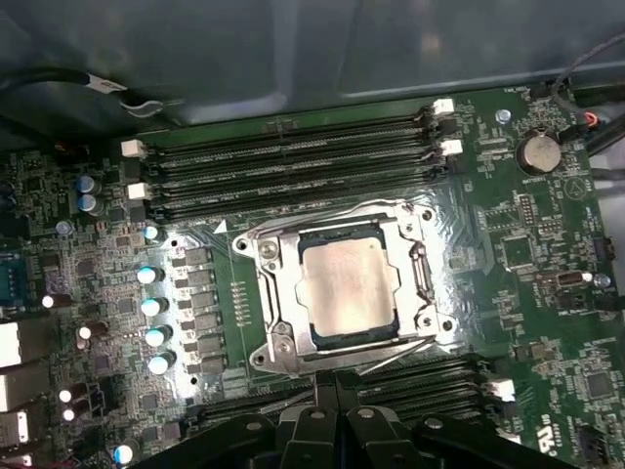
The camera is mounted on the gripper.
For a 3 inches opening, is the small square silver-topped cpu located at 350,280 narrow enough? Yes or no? Yes
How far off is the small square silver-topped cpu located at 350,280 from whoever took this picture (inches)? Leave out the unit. 7
